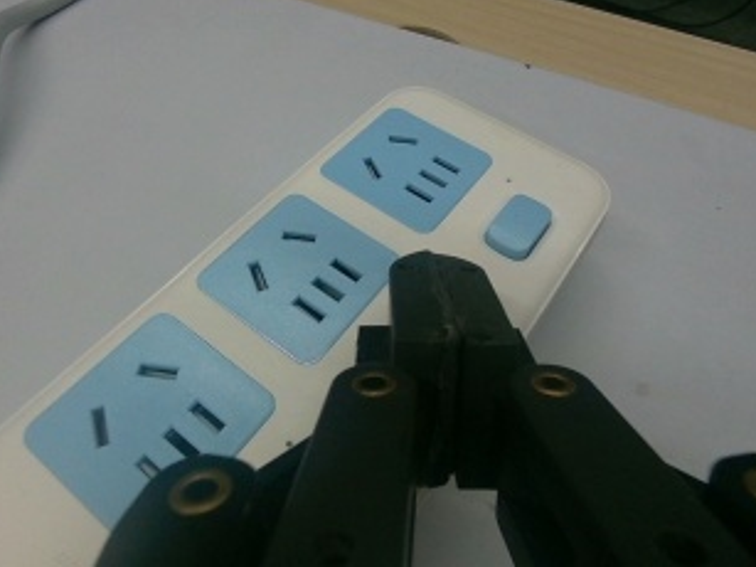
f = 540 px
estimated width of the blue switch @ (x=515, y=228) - 1 cm
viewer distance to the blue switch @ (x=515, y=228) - 13 cm
